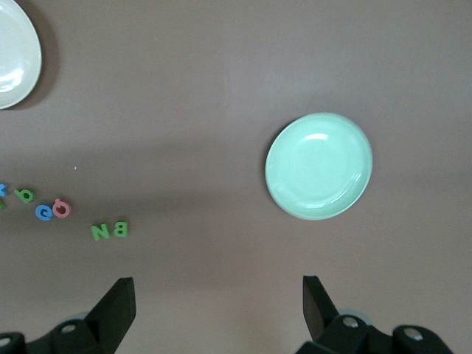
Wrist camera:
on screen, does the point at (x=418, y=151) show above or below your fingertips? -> Above.
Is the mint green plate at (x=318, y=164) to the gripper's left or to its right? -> Right.
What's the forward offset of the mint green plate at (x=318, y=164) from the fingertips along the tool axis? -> 38.9 cm.
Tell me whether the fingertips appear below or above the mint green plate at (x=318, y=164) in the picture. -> Below.
